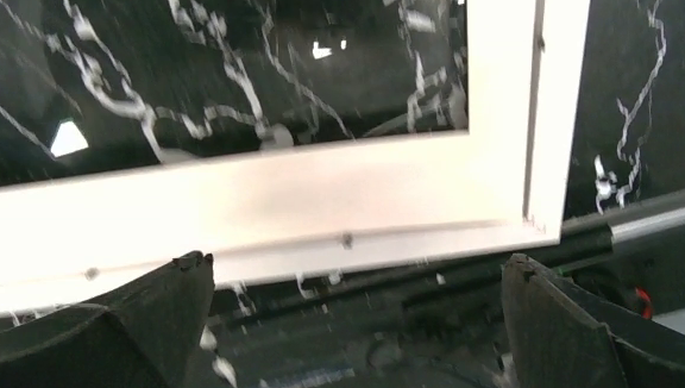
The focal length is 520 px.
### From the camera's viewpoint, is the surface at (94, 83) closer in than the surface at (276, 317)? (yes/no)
Yes

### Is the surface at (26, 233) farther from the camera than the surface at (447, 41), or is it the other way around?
The surface at (26, 233)

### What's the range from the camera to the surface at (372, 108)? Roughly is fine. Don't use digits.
Twenty-four centimetres

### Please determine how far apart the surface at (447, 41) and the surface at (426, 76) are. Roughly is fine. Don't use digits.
Two centimetres

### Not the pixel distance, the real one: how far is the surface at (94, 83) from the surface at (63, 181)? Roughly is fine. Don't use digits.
Five centimetres

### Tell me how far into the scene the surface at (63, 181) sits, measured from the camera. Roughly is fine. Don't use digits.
Twenty-four centimetres

